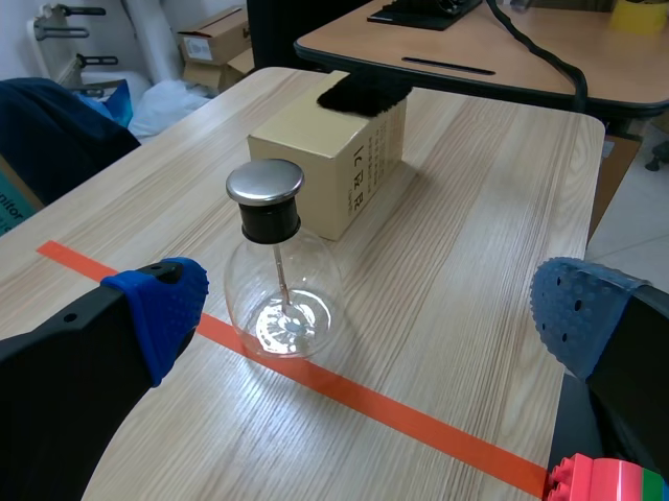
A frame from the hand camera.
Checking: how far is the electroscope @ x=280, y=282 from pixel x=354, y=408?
The distance from the electroscope @ x=280, y=282 to pixel x=354, y=408 is 11.1 centimeters.
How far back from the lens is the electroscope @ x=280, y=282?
The electroscope @ x=280, y=282 is at a depth of 29.2 centimeters.
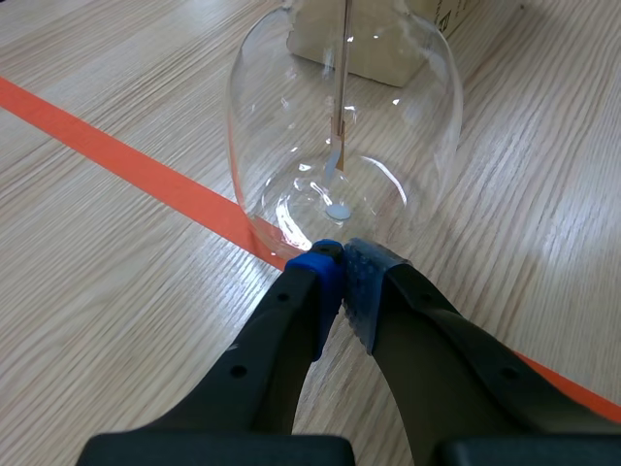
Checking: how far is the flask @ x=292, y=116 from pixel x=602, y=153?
The distance from the flask @ x=292, y=116 to pixel x=602, y=153 is 18.9 centimeters.
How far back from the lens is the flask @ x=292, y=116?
The flask @ x=292, y=116 is at a depth of 26.5 centimeters.
